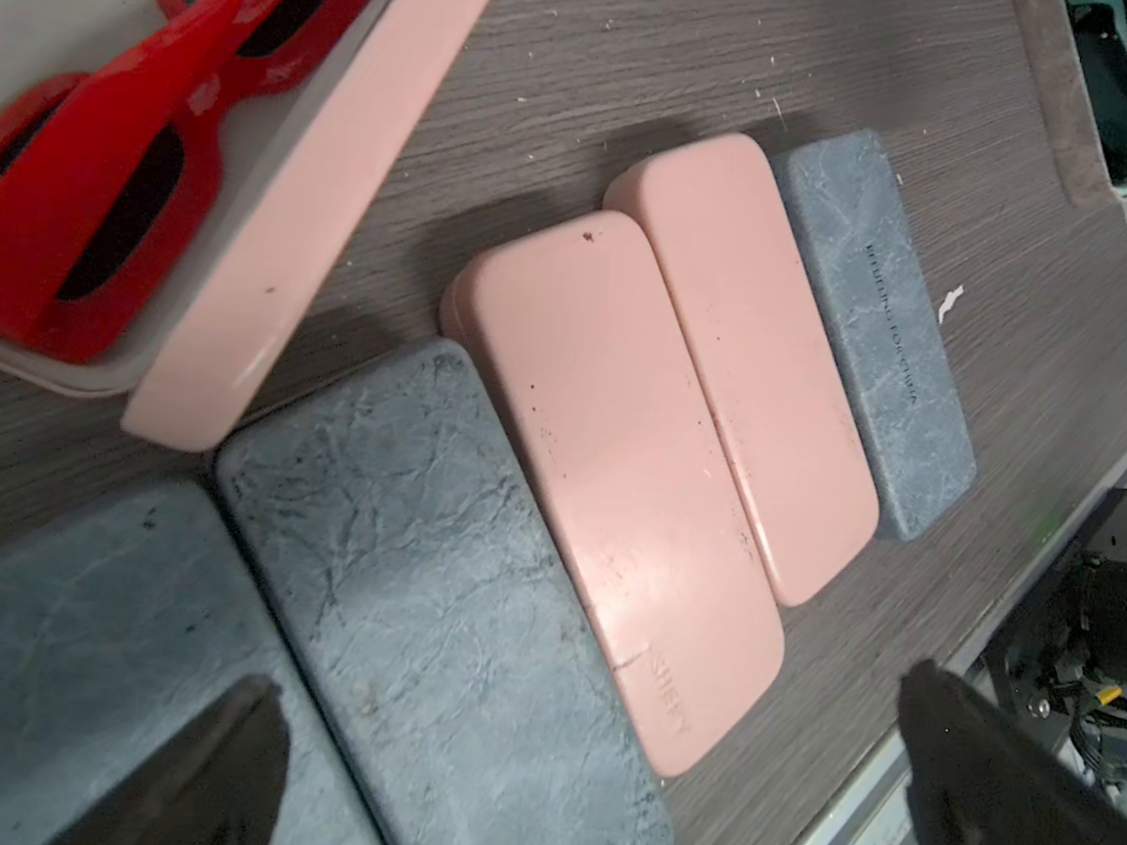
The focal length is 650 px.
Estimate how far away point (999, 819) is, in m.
0.074
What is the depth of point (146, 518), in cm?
13.3
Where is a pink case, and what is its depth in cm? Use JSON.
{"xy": [700, 197], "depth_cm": 23.3}
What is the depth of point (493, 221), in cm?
22.3
